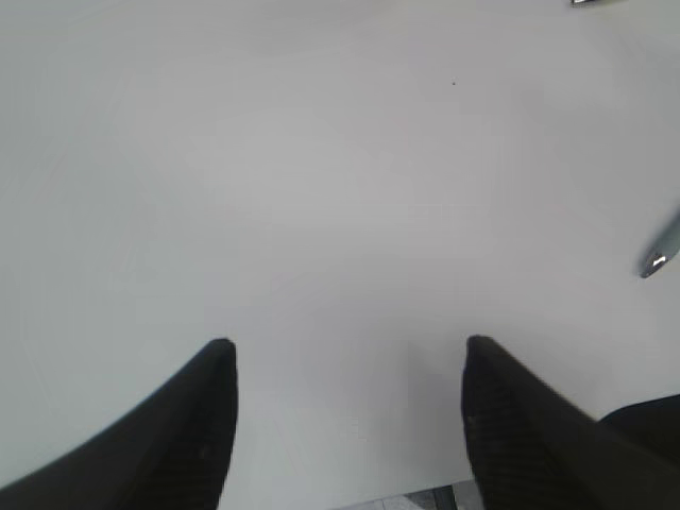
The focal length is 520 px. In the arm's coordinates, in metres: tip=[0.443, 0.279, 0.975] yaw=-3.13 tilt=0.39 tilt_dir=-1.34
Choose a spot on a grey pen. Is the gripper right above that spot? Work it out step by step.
Grey pen: pixel (652, 265)
Spot straight below the gripper: (374, 291)
Gap right in the picture ≈ 0.164 m
Gap up in the picture ≈ 0.019 m
Picture right, in the arm's axes = (cos(yaw), sin(yaw)) = (cos(-3.13), sin(-3.13)) = (-1.000, -0.012)
Picture up, in the arm's axes = (-sin(yaw), cos(yaw)) = (0.012, -1.000)
Move = gap right × picture right + gap up × picture up = 0.164 × (-1.000, -0.012) + 0.019 × (0.012, -1.000) = (-0.164, -0.021) m
New position = tip + move = (0.443, 0.279) + (-0.164, -0.021) = (0.279, 0.258) m
Length of the move = √((-0.164)² + (-0.021)²) = 0.165 m
Lined up (within 0.02 m)? 0.165 ≥ 0.02, so no
